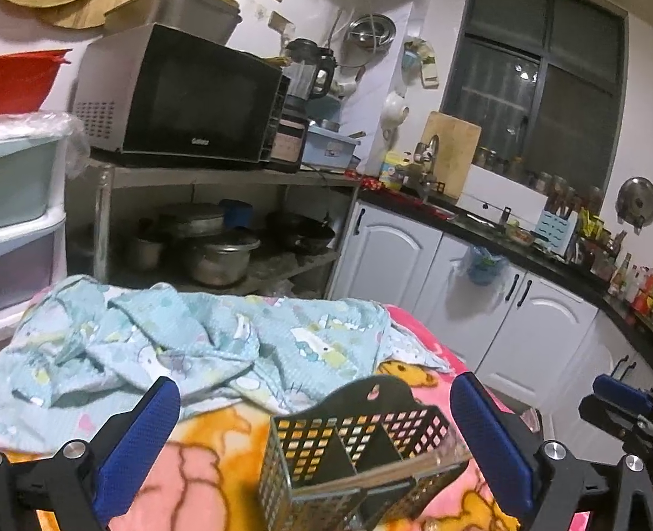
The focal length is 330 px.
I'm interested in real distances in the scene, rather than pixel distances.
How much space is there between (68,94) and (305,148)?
30.96 inches

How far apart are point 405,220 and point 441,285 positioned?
0.32 meters

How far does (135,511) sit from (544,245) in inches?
75.89

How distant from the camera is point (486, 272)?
4.002 feet

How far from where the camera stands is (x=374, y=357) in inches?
21.48

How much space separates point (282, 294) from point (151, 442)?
1.15 metres

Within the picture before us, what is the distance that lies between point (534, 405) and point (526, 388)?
0.395 feet

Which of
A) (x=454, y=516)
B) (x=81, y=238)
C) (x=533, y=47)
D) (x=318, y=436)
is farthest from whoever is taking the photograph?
(x=533, y=47)

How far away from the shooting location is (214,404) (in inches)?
14.31

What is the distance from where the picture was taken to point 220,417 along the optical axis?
0.35 meters

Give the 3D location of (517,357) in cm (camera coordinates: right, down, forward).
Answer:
(87.7, 39.9, 130.6)

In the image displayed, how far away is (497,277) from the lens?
1288 mm

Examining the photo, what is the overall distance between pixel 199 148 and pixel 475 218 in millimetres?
1466

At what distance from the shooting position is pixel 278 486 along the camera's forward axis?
0.683 feet

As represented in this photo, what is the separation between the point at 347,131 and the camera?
1.72 m

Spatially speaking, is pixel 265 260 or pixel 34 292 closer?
pixel 34 292

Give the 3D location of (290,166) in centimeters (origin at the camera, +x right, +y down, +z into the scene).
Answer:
(-10.9, -30.3, 98.8)

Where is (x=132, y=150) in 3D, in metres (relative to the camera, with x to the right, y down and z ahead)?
(-0.349, -0.217, 0.509)

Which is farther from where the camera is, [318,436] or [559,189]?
[559,189]

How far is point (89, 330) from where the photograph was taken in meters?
0.36

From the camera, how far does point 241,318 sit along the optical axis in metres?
0.47

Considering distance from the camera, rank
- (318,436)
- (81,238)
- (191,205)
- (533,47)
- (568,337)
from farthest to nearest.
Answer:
(533,47) → (568,337) → (191,205) → (81,238) → (318,436)

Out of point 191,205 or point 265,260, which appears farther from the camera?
point 265,260
